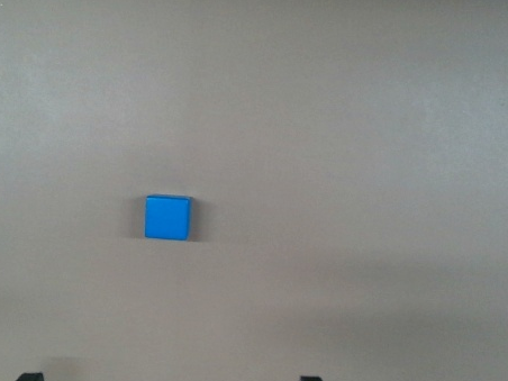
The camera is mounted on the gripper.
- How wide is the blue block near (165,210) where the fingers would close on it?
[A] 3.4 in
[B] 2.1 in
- B
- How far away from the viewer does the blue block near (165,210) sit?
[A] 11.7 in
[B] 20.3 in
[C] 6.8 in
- B
